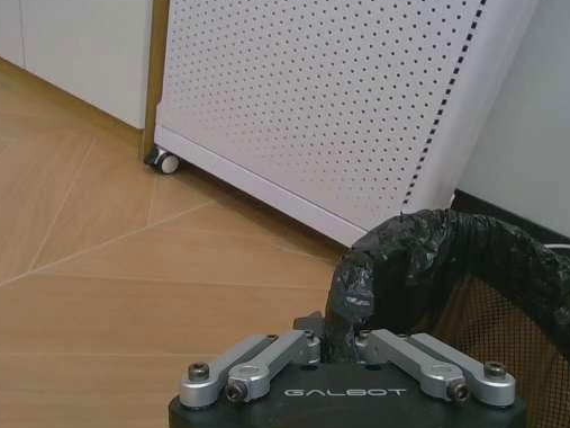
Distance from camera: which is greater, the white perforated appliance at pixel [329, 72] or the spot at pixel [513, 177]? the spot at pixel [513, 177]
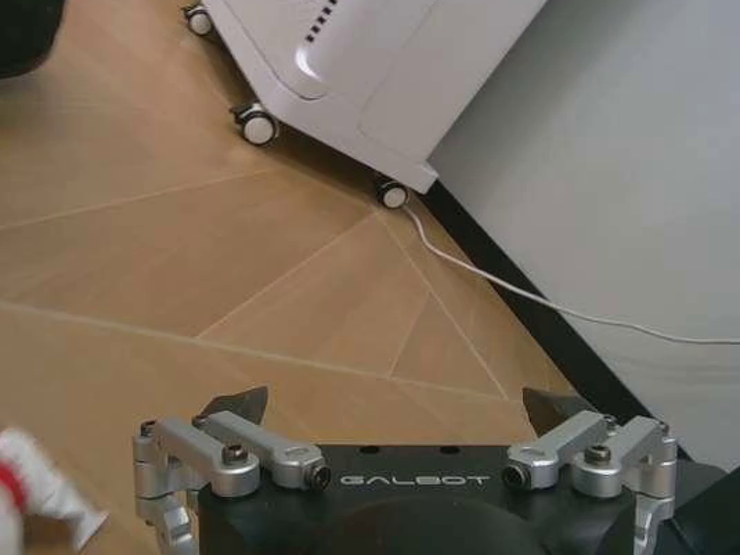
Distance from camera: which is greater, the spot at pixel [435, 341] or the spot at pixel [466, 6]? the spot at pixel [466, 6]
